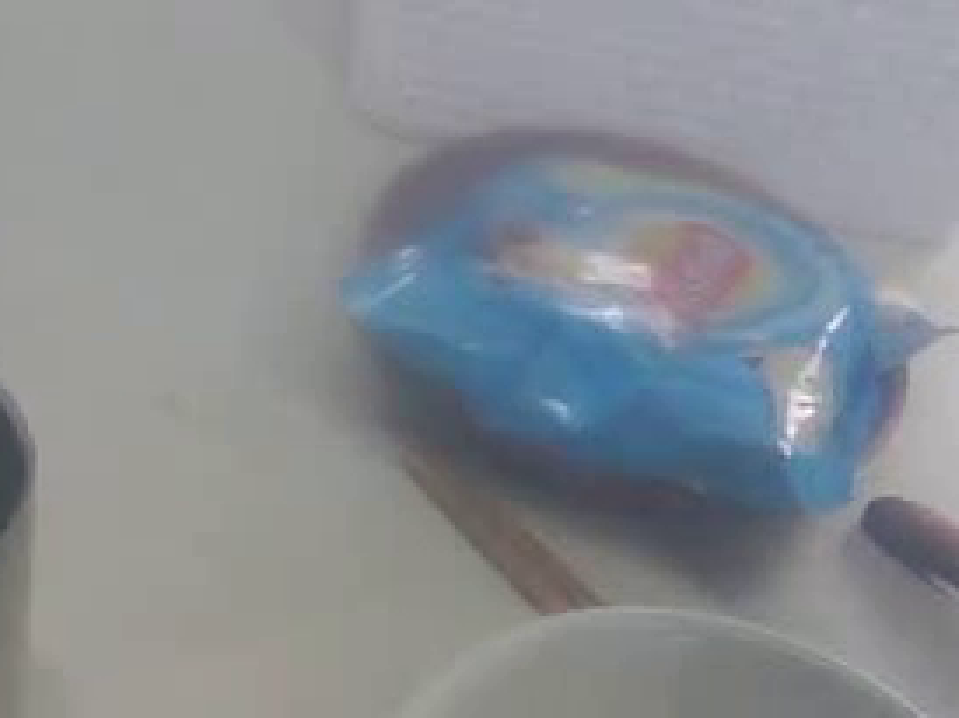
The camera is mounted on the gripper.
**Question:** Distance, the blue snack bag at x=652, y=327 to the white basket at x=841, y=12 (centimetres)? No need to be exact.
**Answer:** About 15 cm.

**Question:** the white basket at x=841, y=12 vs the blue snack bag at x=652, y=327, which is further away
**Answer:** The white basket.

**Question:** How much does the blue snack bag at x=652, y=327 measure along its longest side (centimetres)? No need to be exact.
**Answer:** About 13 cm.

